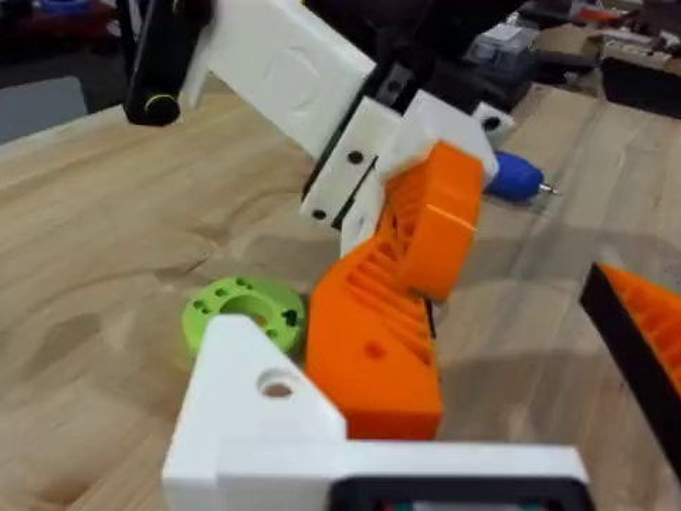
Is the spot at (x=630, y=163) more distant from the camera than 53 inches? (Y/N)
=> N
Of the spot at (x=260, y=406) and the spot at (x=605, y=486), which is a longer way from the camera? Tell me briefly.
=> The spot at (x=605, y=486) is more distant.
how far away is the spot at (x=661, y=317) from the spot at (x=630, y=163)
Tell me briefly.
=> About 25 inches, straight-line.
